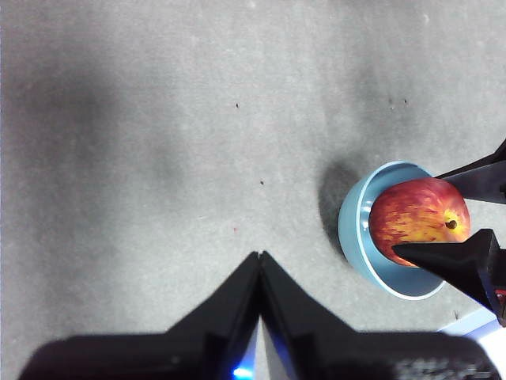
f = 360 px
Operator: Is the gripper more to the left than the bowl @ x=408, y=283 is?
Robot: Yes
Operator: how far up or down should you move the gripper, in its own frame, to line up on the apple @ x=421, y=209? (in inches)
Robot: 1.7 inches down
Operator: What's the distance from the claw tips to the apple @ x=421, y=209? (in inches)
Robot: 8.2 inches
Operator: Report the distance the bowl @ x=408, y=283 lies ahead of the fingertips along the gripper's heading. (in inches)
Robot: 6.9 inches
